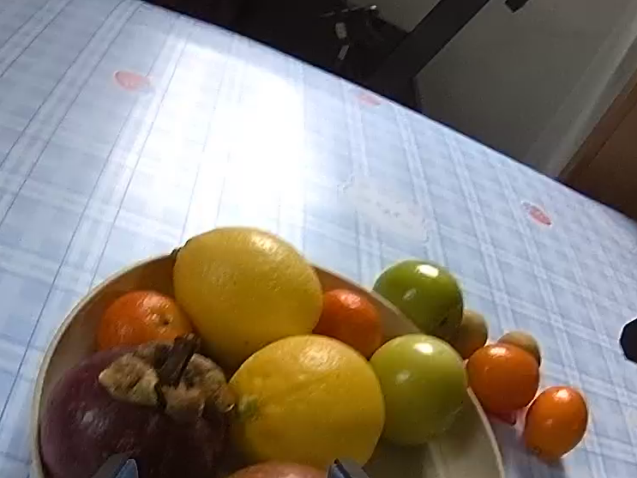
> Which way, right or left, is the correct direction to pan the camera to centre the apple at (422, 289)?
Right
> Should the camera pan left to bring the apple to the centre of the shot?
No
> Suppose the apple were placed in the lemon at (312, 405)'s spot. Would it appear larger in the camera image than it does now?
Yes
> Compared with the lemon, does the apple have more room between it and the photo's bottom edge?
Yes
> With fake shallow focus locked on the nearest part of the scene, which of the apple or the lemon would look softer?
The apple
